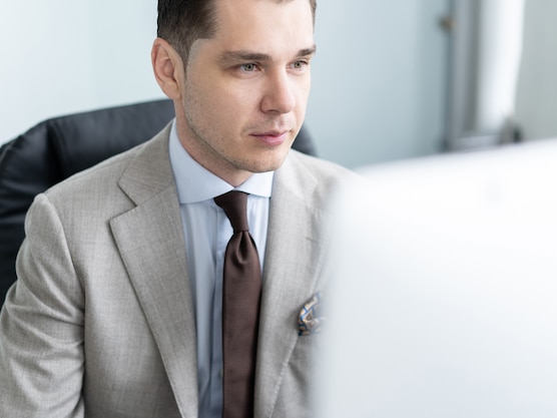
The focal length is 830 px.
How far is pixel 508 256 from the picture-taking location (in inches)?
25.7

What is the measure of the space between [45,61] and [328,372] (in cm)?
190

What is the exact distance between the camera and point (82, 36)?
2370 millimetres

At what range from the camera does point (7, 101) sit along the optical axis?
2318mm

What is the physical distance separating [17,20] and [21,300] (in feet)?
4.44

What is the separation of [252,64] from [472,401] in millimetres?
544

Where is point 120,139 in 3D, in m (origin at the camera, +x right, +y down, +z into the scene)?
(-0.27, -0.12, 1.42)

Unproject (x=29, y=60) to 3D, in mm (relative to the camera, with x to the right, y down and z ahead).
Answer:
(-697, -415, 2314)

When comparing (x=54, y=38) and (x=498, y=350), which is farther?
(x=54, y=38)

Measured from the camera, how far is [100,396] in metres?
1.17

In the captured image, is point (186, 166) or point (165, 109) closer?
point (186, 166)

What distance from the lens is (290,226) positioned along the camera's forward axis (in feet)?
3.94

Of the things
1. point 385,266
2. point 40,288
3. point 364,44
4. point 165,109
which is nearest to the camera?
point 385,266

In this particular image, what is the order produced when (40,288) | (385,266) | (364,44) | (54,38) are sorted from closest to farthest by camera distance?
(385,266)
(40,288)
(54,38)
(364,44)

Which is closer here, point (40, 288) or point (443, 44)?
point (40, 288)

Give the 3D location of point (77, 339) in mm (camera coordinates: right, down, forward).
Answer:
(-280, 181, 1152)

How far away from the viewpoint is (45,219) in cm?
114

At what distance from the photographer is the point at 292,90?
1074 millimetres

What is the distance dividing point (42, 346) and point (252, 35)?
50 cm

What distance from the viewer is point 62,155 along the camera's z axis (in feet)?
4.51

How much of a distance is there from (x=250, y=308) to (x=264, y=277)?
48mm

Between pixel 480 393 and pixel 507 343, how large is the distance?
0.05 meters

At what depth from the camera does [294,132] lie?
110 cm
